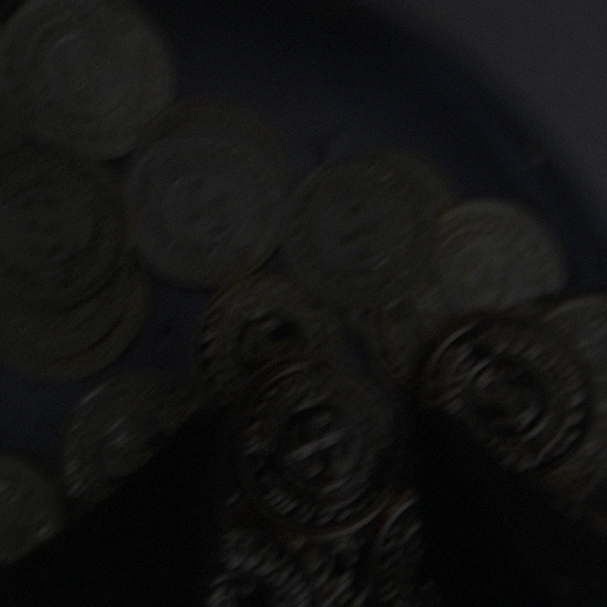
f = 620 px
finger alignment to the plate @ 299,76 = left by 1 centimetre, then up by 7 centimetres
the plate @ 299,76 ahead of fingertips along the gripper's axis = 4 centimetres
